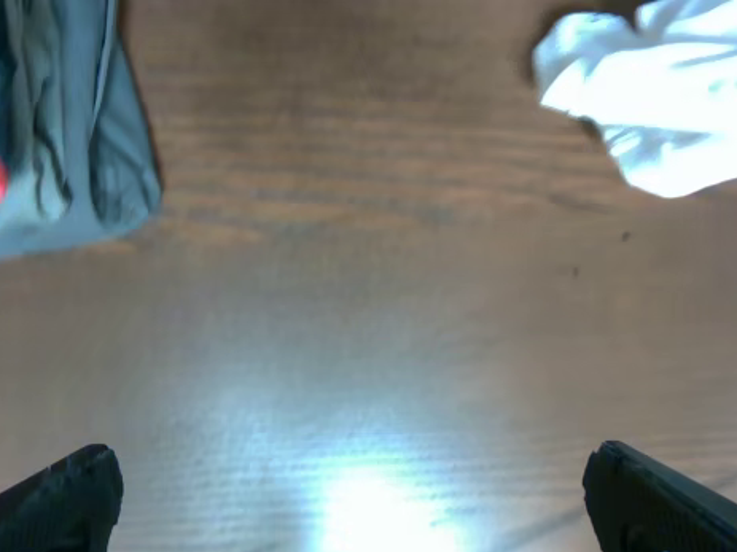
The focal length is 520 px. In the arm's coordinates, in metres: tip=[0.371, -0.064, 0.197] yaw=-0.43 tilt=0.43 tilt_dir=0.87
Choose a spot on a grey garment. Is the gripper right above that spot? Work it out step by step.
Grey garment: at (113, 188)
Spot straight below the gripper: (311, 327)
Offset right in the picture ≈ -0.102 m
Offset up in the picture ≈ 0.074 m
Picture right, in the arm's axes = (cos(yaw), sin(yaw)) = (cos(-0.43), sin(-0.43)) = (0.909, -0.417)
Picture up, in the arm's axes = (-sin(yaw), cos(yaw)) = (0.417, 0.909)
Move = offset right × picture right + offset up × picture up = -0.102 × (0.909, -0.417) + 0.074 × (0.417, 0.909) = (-0.062, 0.110) m
New position = tip + move = (0.371, -0.064) + (-0.062, 0.110) = (0.309, 0.046) m
Distance to move = √((-0.062)² + 0.110²) = 0.126 m
Lined up (within 0.02 m)? 0.126 ≥ 0.02, so no
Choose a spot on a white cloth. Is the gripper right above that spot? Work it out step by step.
White cloth: at (718, 89)
Spot straight below the gripper: (311, 327)
Offset right in the picture ≈ 0.210 m
Offset up in the picture ≈ 0.132 m
Picture right, in the arm's axes = (cos(yaw), sin(yaw)) = (cos(-0.43), sin(-0.43)) = (0.909, -0.417)
Picture up, in the arm's axes = (-sin(yaw), cos(yaw)) = (0.417, 0.909)
Move = offset right × picture right + offset up × picture up = 0.210 × (0.909, -0.417) + 0.132 × (0.417, 0.909) = (0.246, 0.032) m
New position = tip + move = (0.371, -0.064) + (0.246, 0.032) = (0.617, -0.032) m
Distance to move = √(0.246² + 0.032²) = 0.248 m
Lined up (within 0.02 m)? 0.248 ≥ 0.02, so no
